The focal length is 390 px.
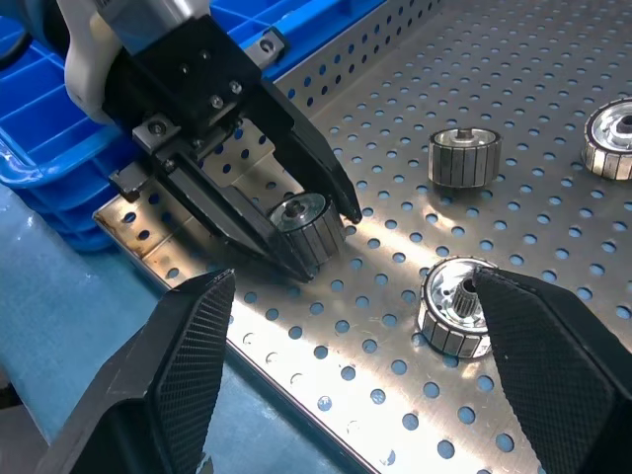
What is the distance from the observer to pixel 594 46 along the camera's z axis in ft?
0.981

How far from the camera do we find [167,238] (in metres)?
0.223

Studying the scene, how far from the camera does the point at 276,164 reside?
0.257 metres

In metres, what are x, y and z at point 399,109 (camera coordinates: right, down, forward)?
(0.063, -0.090, 0.281)

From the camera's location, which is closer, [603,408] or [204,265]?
[603,408]

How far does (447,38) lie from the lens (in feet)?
1.087

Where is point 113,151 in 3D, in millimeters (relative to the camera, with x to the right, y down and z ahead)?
(-98, -41, 191)

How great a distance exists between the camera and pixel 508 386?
8.6 cm

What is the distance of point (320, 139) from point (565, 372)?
0.507ft

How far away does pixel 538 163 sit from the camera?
235mm

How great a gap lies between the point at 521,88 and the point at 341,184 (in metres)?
0.176

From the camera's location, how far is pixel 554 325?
2.74 inches

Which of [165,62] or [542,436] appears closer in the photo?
[542,436]

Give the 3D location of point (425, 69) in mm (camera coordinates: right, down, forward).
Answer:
(90, -131, 309)

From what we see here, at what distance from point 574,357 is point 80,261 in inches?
9.59

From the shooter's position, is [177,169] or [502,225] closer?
[177,169]

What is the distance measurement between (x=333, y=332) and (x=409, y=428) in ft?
0.165

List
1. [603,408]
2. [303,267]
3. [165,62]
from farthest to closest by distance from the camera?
[303,267] > [165,62] > [603,408]

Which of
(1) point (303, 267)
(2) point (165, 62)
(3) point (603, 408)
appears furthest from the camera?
(1) point (303, 267)

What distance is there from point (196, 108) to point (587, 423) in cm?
15.3

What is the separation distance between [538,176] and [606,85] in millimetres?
108

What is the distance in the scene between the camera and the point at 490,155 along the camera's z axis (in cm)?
20.5

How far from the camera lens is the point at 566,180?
22.6 centimetres
